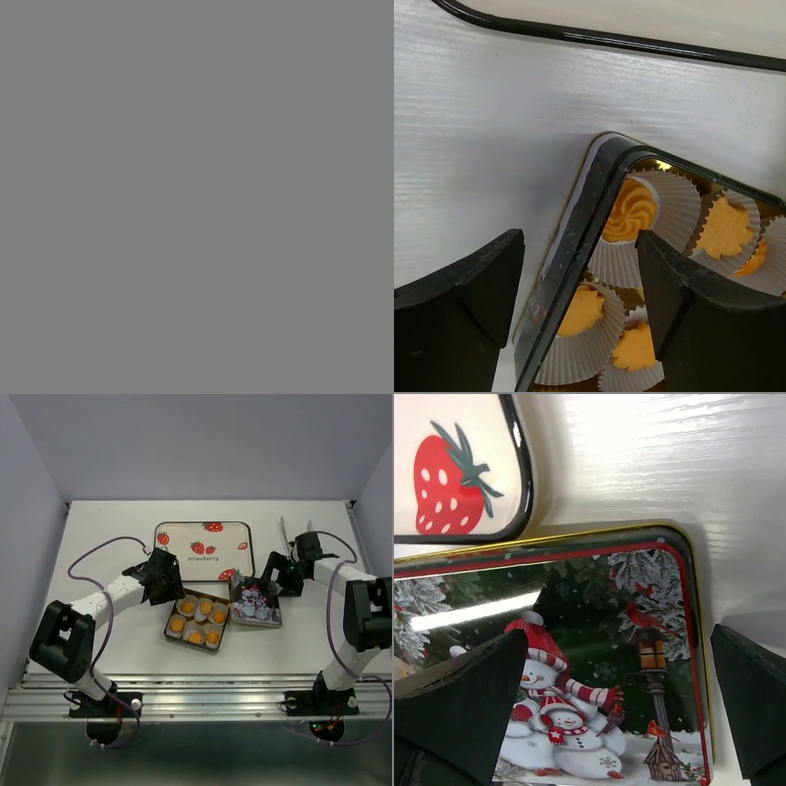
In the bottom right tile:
how far in front of the tool tip is the snowman lid at 580,606, along the approach
Answer: About 0.2 inches.
Operator question: is the snowman lid at 580,606 on the right of the gripper? Answer yes or no.
Answer: No.
